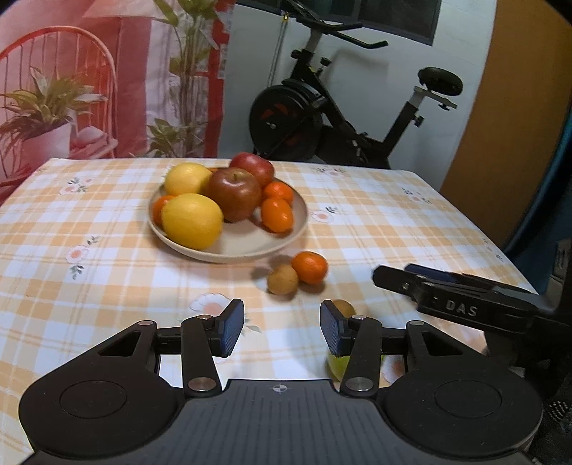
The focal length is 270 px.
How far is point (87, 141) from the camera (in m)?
0.515
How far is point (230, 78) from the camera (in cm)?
128.0
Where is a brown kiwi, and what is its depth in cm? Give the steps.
Pixel: (282, 279)
Opposite edges: (266, 280), (299, 280)
Apparent size = 299 − 266 = 33 px
Physical size ≈ 2.9 cm
Depth = focal length × physical size ÷ apparent size = 270 × 2.9 ÷ 33 = 23.7 cm
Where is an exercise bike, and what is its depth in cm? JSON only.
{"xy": [321, 118], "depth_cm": 124.4}
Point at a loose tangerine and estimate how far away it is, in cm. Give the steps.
Pixel: (310, 266)
Opposite edges: (291, 262), (326, 273)
Apparent size = √((326 − 291)² + (273 − 262)²) = 37 px
Physical size ≈ 3.6 cm
Depth = focal length × physical size ÷ apparent size = 270 × 3.6 ÷ 37 = 26.3 cm
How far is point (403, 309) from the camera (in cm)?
25.8
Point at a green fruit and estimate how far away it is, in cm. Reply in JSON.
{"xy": [336, 364], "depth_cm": 18.0}
